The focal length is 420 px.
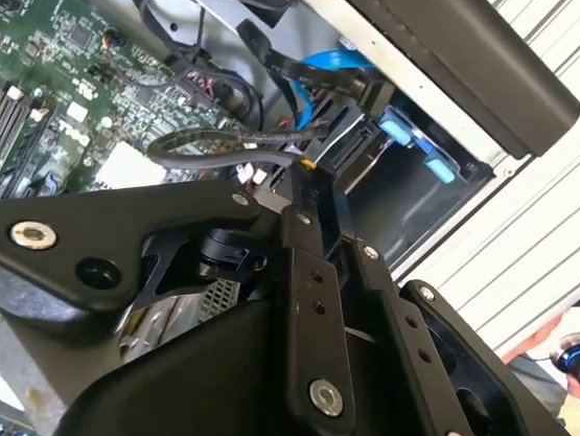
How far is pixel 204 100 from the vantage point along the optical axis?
1.056ft

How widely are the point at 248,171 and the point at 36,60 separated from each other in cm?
18.6

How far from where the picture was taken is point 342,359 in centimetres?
7.6

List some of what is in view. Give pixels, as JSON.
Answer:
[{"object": "black braided disk wire", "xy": [212, 160]}]

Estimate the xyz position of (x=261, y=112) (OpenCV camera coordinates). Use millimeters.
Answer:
(-23, -85, 334)

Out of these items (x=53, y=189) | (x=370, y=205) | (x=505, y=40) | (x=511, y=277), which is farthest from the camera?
(x=511, y=277)

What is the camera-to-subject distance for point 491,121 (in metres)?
0.18

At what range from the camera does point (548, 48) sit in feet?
1.04

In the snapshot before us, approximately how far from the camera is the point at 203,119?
33.2 centimetres

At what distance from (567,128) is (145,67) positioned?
280 mm

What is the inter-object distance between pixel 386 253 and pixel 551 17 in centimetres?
23.5

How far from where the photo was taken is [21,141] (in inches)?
12.83

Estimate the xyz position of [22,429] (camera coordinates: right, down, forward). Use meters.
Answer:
(-0.220, 0.174, 0.344)

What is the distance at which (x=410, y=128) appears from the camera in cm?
19.9

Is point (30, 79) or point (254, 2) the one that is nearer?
point (254, 2)

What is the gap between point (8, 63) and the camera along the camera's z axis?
316 millimetres

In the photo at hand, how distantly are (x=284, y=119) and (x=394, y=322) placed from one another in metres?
0.27

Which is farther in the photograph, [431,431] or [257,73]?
[257,73]
